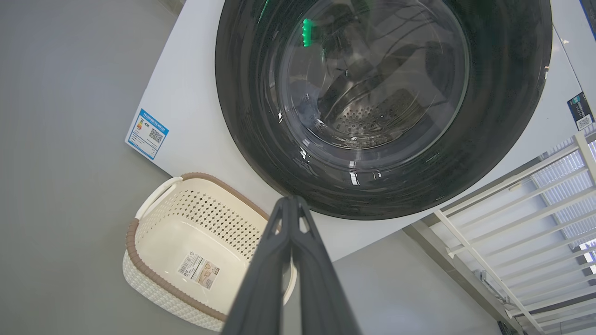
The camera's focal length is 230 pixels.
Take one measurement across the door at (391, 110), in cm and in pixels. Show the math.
True span ≈ 45.5 cm
Opposite edges: (221, 110), (534, 110)
Apparent span = 534 − 221 = 313 px
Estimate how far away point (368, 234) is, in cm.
51.0
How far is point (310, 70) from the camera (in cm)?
37.3
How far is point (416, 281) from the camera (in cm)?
110.7
